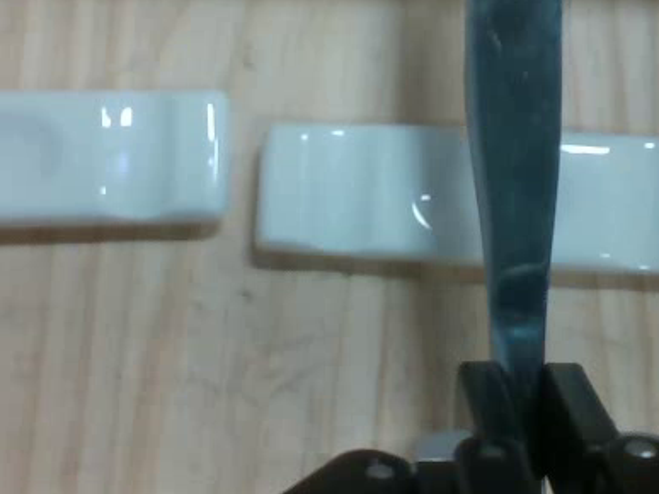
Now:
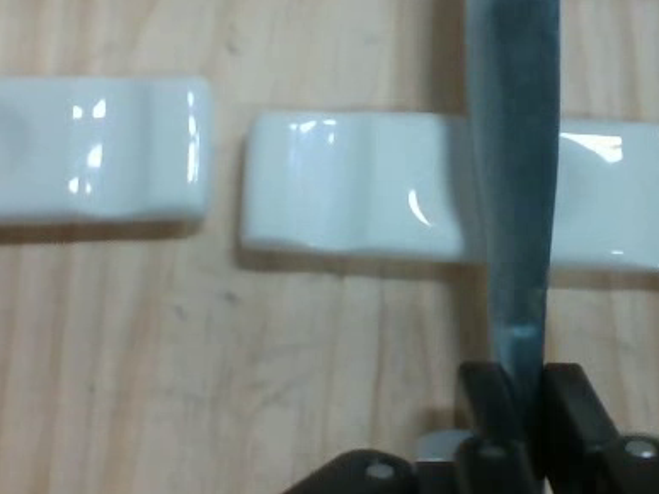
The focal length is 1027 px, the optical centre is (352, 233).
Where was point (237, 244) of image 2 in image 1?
[252, 245]
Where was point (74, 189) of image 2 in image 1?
[103, 195]
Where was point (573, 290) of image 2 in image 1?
[561, 289]
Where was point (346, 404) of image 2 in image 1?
[352, 394]
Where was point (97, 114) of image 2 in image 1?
[125, 125]
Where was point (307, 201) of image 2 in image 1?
[317, 206]
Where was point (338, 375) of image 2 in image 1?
[344, 367]
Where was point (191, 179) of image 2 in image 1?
[210, 186]
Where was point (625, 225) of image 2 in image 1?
[611, 230]
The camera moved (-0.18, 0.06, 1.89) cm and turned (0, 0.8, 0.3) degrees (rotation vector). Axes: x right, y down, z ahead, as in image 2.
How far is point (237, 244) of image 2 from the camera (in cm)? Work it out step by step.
Match in image 1: (252, 245)
Lens distortion: small
With the camera's turn undone = (252, 245) rotated by (0, -0.8, -0.3) degrees = (238, 246)
Parallax in y = 246 - 244 = 2 px, too small to triangulate
Depth by eye: about 23.8 cm
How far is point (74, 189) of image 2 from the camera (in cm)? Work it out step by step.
Match in image 1: (103, 195)
Lens distortion: small
With the camera's turn undone = (103, 195) rotated by (0, -0.8, -0.3) degrees = (88, 196)
Parallax in x = 88 - 74 = 14 px
Pixels from centre = 88 - 352 = -264 px
Depth = (focal length * move right - pixels from centre * move ahead) / parallax = (1027 * (-0.18) - (-264) * 1.89) / 14 = (-184.86 - (-498.96)) / 14 = 314.1 / 14 = 22.4 cm
